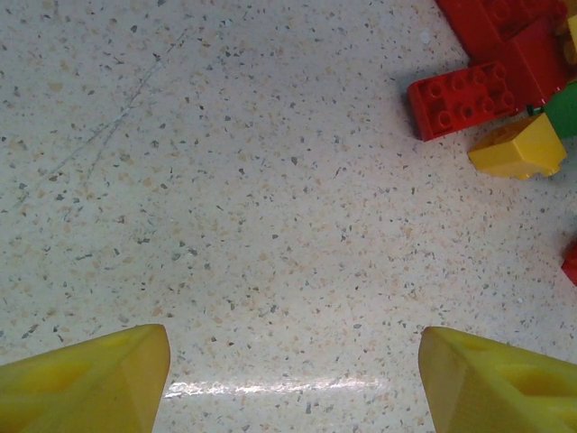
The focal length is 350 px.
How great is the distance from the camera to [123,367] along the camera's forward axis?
0.232ft

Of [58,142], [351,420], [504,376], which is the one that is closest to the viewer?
[504,376]

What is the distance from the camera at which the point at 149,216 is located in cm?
15.6

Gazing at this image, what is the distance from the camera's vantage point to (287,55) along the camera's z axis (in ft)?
0.595

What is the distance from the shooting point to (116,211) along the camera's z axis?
0.152 metres

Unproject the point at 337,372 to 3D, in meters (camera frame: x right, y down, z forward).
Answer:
(0.025, 0.080, 0.180)

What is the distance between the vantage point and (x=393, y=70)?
201 millimetres

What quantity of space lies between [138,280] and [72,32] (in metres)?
0.112

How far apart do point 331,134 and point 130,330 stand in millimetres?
138

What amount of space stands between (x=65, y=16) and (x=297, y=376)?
0.196 m

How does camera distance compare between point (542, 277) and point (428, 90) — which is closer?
point (428, 90)

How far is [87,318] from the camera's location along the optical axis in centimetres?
14.6

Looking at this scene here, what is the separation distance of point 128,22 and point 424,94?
0.488 ft

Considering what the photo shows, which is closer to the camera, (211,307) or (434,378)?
(434,378)

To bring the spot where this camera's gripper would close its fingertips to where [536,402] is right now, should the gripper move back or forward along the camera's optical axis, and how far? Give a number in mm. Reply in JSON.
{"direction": "back", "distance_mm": 36}

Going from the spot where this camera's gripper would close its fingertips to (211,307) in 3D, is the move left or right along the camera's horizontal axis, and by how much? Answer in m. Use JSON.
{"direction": "left", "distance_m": 0.037}

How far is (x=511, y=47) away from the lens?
7.61 inches

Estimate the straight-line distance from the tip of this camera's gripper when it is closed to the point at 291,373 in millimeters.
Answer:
90

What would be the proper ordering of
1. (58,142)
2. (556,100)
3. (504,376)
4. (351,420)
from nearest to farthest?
(504,376) < (58,142) < (351,420) < (556,100)

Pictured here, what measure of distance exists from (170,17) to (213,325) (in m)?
0.146

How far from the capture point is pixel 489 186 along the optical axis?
21.9cm

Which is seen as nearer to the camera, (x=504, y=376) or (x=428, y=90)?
(x=504, y=376)

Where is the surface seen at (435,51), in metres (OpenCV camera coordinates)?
(0.090, -0.100, 0.212)

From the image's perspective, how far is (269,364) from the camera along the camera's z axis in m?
0.169

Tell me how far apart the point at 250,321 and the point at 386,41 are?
0.563 feet

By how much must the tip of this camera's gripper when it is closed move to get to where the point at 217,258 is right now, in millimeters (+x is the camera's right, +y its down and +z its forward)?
(-34, -14, 72)

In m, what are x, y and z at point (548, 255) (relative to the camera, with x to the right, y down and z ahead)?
(0.174, 0.027, 0.232)
